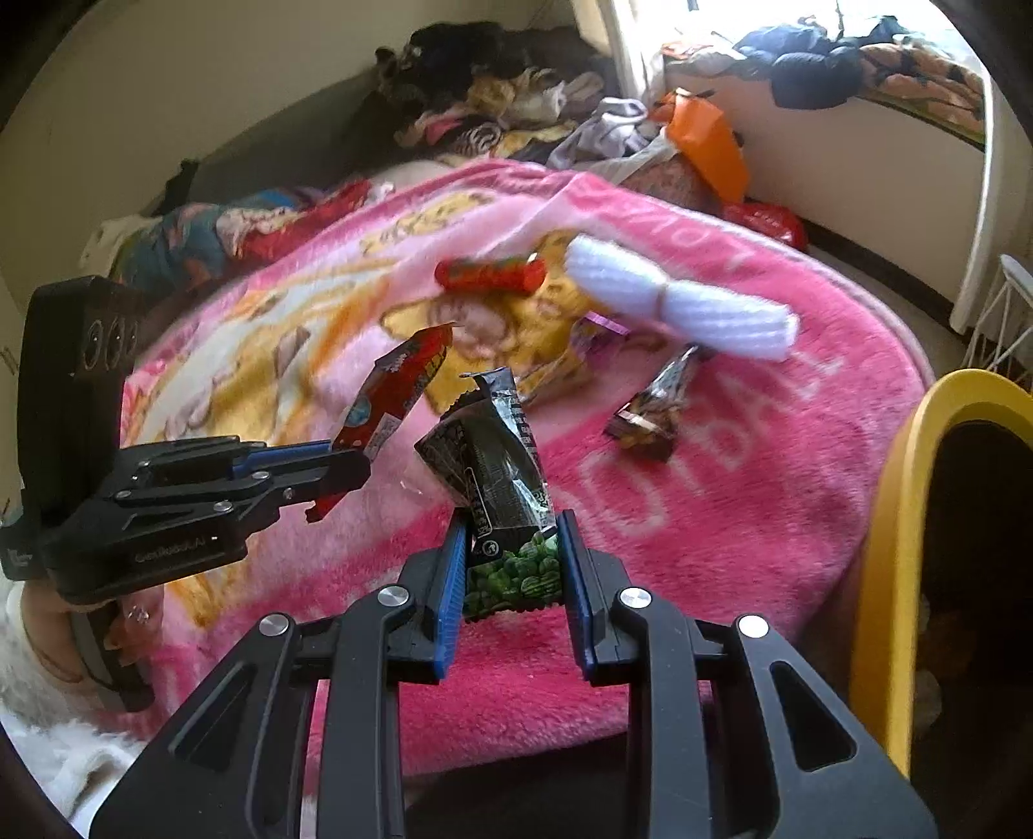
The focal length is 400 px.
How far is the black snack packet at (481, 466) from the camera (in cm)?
11.6
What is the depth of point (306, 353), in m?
0.294
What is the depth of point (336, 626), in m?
0.070
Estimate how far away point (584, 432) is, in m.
0.192
